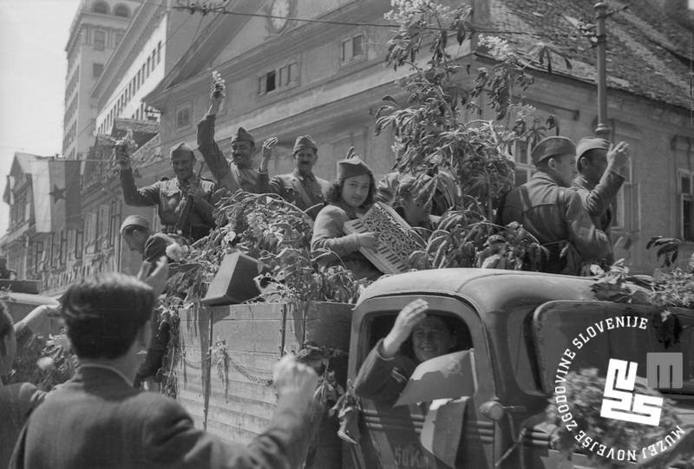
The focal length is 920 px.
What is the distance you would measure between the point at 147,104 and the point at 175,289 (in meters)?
23.6

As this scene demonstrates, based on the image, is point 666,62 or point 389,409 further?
point 666,62

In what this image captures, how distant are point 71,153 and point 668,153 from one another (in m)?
19.0

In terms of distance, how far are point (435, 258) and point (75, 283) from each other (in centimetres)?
285

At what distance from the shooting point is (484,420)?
3.42 metres

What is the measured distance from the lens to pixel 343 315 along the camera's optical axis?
4.39 metres

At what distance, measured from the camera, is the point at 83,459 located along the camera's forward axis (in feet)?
7.09

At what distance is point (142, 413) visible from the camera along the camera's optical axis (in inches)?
85.4

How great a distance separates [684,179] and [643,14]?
535 cm

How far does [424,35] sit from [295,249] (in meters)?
2.23

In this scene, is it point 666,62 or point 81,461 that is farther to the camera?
point 666,62

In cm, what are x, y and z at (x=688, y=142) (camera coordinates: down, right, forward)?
(-208, 773, 2083)

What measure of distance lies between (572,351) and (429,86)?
3.08 m

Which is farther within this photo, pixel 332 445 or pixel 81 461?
pixel 332 445

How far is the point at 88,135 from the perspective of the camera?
30531mm

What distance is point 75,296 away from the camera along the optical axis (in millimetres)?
2385

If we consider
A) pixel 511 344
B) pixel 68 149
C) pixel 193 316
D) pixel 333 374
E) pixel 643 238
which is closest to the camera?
pixel 511 344

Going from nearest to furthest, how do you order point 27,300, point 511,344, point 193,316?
1. point 511,344
2. point 193,316
3. point 27,300

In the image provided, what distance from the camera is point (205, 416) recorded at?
202 inches

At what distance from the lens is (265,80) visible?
22.8 metres

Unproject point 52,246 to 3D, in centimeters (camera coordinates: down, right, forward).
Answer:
(38, -927, 2897)

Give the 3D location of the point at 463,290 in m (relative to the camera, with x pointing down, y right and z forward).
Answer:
(0.22, 0.46, 3.62)

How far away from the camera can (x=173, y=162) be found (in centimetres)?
754
